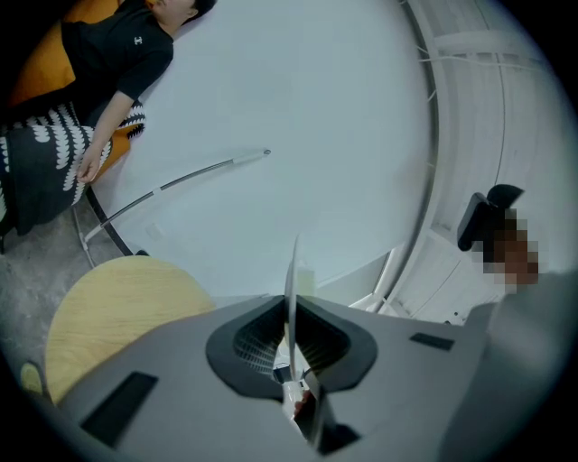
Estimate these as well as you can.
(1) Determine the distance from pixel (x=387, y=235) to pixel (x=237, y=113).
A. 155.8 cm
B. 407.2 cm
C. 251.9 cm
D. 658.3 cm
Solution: A
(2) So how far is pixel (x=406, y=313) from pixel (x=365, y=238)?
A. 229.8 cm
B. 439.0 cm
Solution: A
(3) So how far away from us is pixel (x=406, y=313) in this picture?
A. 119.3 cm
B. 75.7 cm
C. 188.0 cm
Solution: C
